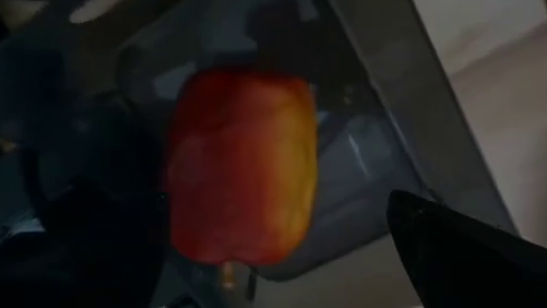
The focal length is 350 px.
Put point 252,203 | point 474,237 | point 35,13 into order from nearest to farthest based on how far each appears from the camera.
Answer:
point 474,237 < point 252,203 < point 35,13

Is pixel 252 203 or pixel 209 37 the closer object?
pixel 252 203

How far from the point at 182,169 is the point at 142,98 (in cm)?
7.4

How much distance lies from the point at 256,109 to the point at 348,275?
0.155 metres

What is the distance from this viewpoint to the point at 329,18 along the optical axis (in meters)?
0.183

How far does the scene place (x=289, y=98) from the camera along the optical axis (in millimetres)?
142

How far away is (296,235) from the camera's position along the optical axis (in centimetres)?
14.9

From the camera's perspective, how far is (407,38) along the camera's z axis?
187 millimetres

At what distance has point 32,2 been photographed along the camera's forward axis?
17.7cm

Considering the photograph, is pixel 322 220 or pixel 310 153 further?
pixel 322 220

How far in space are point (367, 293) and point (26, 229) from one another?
0.215 meters

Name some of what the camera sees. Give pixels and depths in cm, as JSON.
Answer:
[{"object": "red apple", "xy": [241, 166], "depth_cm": 13.9}]

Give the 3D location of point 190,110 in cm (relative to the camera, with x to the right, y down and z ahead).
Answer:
(-3.5, -1.8, 14.6)

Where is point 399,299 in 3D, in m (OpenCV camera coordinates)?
(0.086, 0.100, 0.249)

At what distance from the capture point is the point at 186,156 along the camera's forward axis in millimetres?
143

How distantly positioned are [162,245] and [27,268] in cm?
4.1

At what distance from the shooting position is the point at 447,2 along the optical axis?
0.181m

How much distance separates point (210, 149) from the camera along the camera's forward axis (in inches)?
5.49
